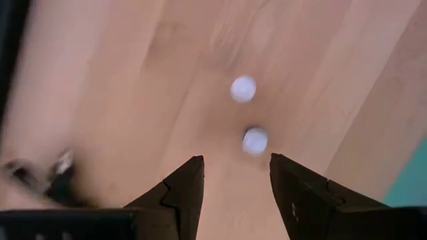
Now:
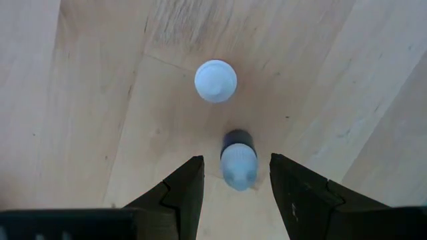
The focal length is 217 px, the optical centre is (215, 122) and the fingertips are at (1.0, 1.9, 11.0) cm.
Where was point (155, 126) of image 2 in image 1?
[199, 120]
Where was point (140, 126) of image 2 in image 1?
[189, 120]
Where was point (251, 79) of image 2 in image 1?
[265, 91]
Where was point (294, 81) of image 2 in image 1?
[293, 94]
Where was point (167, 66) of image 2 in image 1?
[212, 80]
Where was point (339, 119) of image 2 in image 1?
[323, 121]
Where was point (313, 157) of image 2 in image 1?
[307, 147]
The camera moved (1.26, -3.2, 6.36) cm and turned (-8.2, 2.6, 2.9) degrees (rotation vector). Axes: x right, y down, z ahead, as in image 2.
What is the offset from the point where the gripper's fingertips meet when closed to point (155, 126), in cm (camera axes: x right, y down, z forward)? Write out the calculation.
Match in image 1: (199, 120)
Lens distortion: small
Without the rotation = (199, 120) rotated by (8.2, -2.6, -2.9) degrees = (188, 90)
Disparity in y = 90 - 126 = -36 px
Pixels from centre = 90 - 122 = -32 px
Depth = (focal length * move down - pixels from centre * move ahead) / disparity = (217 * (-3.2) - (-32) * 6.36) / (-36) = (-694.4 - (-203.52)) / (-36) = -490.88 / (-36) = 13.6 cm
Right of the camera = (x - centre x) * depth / focal length = (155 - 215) * 13.6 / 217 = -3.8 cm
Down from the camera = (y - centre y) * depth / focal length = (126 - 122) * 13.6 / 217 = 0.3 cm
Offset = (right, down, depth) - fingertips = (-3.8, 0.3, 13.6) - (1.0, 1.9, 11.0) = (-4.8, -1.6, 2.6) cm
Is that point where the fingertips would close? no
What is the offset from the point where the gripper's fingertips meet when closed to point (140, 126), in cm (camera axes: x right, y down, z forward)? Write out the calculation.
Match in image 1: (189, 120)
Lens distortion: small
Without the rotation = (189, 120) rotated by (8.2, -2.6, -2.9) degrees = (178, 90)
Disparity in x = 178 - 140 = 38 px
Pixels from centre = 178 - 215 = -37 px
Depth = (focal length * move right - pixels from centre * move ahead) / disparity = (217 * 1.26 - (-37) * 6.36) / 38 = (273.42 - (-235.32)) / 38 = 508.74 / 38 = 13.4 cm
Right of the camera = (x - centre x) * depth / focal length = (140 - 215) * 13.4 / 217 = -4.6 cm
Down from the camera = (y - centre y) * depth / focal length = (126 - 122) * 13.4 / 217 = 0.2 cm
Offset = (right, down, depth) - fingertips = (-4.6, 0.2, 13.4) - (1.0, 1.9, 11.0) = (-5.6, -1.7, 2.4) cm
Is that point where the fingertips would close? no
